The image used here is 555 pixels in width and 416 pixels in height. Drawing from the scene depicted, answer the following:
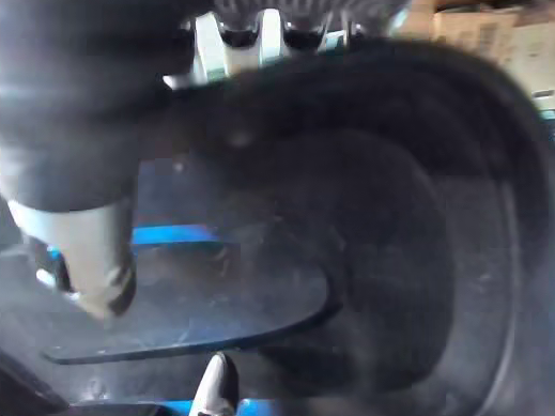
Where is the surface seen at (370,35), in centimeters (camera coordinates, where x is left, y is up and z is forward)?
(-2.2, 4.1, 8.3)

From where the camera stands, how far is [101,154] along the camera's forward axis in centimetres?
7.0

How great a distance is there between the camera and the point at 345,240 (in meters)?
0.143

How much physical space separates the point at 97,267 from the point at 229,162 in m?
0.059

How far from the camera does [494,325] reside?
0.137 meters

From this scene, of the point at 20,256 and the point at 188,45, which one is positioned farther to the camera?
the point at 20,256

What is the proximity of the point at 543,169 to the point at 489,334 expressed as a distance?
0.070m

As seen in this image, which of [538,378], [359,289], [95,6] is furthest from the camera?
[359,289]

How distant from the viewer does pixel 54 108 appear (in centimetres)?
5.7

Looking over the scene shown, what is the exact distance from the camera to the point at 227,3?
0.065 meters

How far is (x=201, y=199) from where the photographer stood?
0.458 feet

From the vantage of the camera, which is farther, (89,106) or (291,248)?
(291,248)

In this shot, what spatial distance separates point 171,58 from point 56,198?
41 mm

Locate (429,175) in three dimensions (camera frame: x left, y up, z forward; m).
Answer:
(-0.055, 0.012, 0.127)

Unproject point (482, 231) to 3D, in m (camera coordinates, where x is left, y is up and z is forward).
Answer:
(-0.075, -0.009, 0.129)

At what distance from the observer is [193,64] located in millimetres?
78

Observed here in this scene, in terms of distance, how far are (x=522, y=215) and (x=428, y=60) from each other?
0.067m

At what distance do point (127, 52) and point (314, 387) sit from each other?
0.172m

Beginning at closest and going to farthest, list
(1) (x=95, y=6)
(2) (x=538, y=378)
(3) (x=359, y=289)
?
(1) (x=95, y=6) → (2) (x=538, y=378) → (3) (x=359, y=289)

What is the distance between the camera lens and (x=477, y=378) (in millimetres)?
139

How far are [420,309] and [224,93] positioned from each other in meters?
0.121

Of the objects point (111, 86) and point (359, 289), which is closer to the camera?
point (111, 86)

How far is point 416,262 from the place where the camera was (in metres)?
0.142
